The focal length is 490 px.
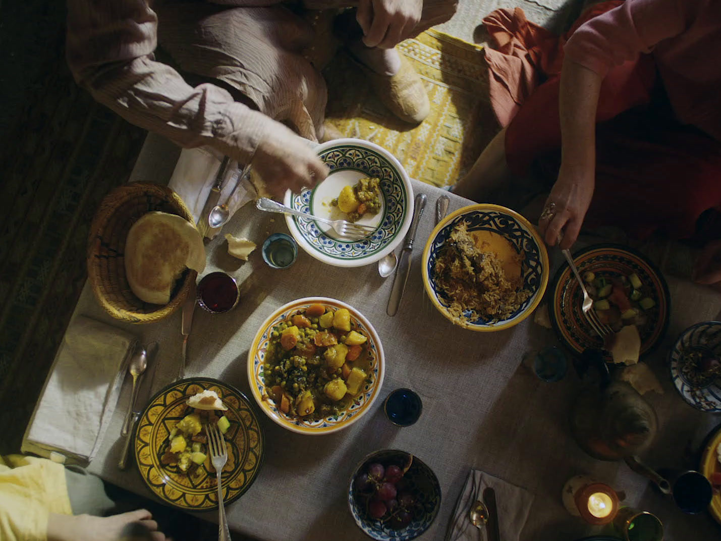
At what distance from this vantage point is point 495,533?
112 centimetres

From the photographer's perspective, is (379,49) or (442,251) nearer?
(442,251)

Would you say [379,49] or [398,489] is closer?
[398,489]

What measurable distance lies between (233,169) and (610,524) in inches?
48.6

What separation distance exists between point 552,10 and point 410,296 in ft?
4.65

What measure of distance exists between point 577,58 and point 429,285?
2.00 ft

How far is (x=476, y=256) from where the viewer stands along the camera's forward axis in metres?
1.17

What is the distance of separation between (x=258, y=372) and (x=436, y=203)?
598mm

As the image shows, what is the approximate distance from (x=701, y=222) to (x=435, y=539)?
1.10 m

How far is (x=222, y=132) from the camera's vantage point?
1022mm

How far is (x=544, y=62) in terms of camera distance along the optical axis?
171cm

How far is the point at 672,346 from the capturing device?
3.75 feet

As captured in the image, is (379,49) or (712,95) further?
(379,49)

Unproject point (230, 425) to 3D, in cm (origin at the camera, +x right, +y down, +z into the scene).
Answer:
(-30, 36, 113)

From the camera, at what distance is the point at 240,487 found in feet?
3.61

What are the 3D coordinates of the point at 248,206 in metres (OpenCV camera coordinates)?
(-0.28, -0.16, 1.22)

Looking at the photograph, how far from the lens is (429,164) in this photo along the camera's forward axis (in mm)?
1860

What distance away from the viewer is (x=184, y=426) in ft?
3.63

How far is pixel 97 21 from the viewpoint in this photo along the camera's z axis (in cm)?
95

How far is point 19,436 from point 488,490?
162 centimetres

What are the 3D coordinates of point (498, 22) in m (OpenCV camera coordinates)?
(0.51, -0.91, 1.80)
